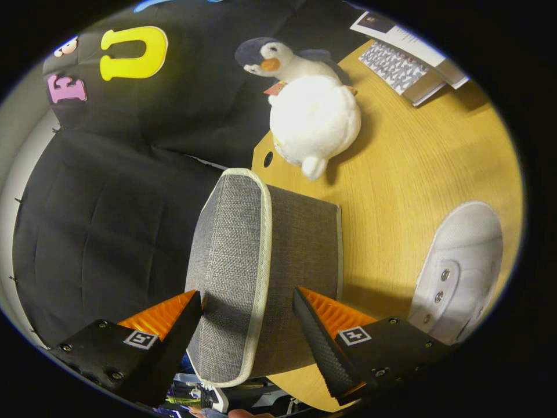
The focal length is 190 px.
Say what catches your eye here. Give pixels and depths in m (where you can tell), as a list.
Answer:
- white plush penguin (314, 122): 0.230 m
- wooden table (409, 174)
- white lace-up shoe (462, 267)
- grey fabric storage box (299, 255): 0.194 m

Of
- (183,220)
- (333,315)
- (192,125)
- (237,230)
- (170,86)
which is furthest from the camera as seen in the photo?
(183,220)

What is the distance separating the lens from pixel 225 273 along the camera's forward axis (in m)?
0.137

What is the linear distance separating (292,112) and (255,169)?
1.468 ft

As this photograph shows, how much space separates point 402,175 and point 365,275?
0.148 meters

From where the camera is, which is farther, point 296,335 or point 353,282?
point 353,282

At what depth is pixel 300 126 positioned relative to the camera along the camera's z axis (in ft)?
0.804

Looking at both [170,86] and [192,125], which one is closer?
[170,86]

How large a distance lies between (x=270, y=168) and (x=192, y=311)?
0.497m

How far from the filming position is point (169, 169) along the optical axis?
88.8 centimetres

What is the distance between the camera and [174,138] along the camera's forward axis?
78.4 cm

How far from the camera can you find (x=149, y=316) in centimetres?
7.8

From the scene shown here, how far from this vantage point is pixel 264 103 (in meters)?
0.553

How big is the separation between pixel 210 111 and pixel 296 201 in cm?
62.9

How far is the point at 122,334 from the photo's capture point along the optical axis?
0.152ft

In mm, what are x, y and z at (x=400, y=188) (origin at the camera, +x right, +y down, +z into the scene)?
(149, -29, 196)

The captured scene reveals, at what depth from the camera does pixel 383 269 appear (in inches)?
7.57

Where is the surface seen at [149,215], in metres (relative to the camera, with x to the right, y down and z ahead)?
(-0.623, 0.032, 0.778)
